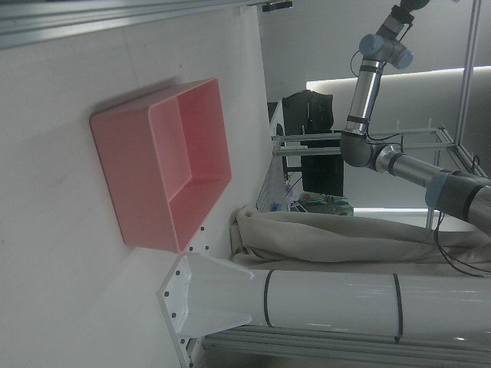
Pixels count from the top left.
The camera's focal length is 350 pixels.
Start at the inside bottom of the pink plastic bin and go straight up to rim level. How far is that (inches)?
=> 3.9 inches
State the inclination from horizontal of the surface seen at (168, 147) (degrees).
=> 0°
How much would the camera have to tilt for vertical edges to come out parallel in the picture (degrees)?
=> 15°
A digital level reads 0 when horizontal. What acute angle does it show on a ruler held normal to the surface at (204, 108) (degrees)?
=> 0°
